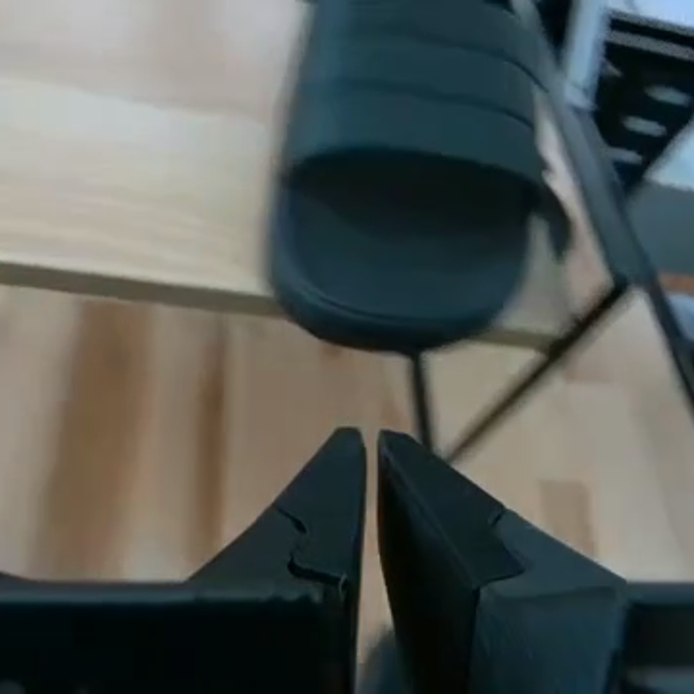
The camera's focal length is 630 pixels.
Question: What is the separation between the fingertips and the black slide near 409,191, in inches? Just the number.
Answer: 4.8

